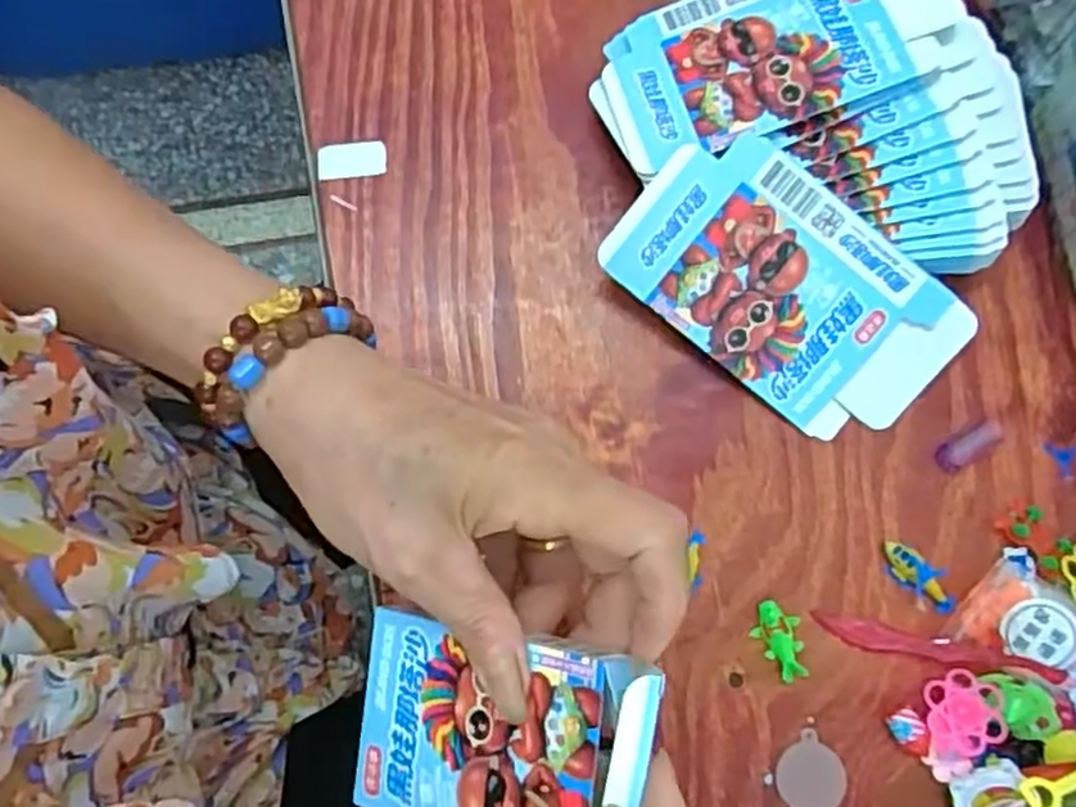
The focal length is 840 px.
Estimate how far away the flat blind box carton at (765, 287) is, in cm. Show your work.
Opposite edges: (654, 176), (920, 393)
Real size ≈ 14.8 cm
Apparent size = √((920 − 654)² + (393 − 176)²) = 343 px
Distance from the camera = focal length × real size ÷ apparent size = 840 × 14.8 ÷ 343 = 36.2 cm
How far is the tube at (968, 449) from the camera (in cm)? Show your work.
Opposite edges: (938, 465), (999, 424)
Real size ≈ 3.2 cm
Apparent size = √((999 − 938)² + (465 − 424)²) = 73 px
Distance from the camera = focal length × real size ÷ apparent size = 840 × 3.2 ÷ 73 = 36.8 cm
